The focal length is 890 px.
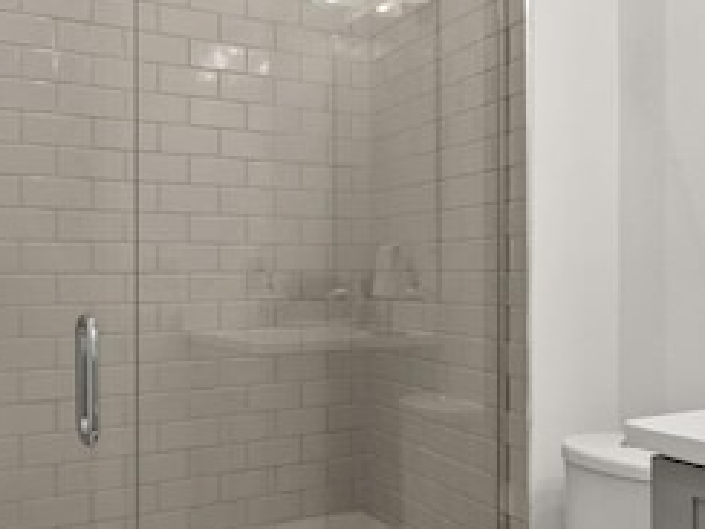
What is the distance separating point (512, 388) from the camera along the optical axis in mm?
1998

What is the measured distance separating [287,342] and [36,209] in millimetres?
580

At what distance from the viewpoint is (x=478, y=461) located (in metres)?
2.07

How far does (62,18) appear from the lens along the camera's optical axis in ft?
6.58

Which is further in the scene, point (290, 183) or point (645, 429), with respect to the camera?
point (290, 183)

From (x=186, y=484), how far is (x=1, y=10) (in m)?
1.05

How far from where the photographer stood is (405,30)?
214 centimetres

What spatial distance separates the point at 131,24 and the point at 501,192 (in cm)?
87

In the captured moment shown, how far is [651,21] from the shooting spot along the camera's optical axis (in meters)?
1.83

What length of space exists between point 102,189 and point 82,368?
37 cm

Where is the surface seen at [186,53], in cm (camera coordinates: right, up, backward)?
(-34, 46, -208)

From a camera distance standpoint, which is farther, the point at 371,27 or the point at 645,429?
the point at 371,27

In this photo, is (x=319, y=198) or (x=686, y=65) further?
(x=319, y=198)

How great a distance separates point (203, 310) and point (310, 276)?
245mm

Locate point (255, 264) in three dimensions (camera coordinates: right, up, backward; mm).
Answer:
(-202, 0, -2120)

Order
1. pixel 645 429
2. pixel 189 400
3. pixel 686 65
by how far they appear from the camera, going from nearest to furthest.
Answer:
1. pixel 645 429
2. pixel 686 65
3. pixel 189 400

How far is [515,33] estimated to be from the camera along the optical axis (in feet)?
6.58

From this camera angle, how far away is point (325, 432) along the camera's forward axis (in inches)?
86.0

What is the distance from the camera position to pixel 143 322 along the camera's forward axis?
6.70ft

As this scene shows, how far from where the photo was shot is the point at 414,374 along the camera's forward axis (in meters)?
2.15

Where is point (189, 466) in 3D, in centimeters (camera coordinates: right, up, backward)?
(-34, -45, -211)

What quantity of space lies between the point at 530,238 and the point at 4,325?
1085 millimetres

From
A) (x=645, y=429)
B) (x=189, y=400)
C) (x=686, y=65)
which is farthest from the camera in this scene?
(x=189, y=400)
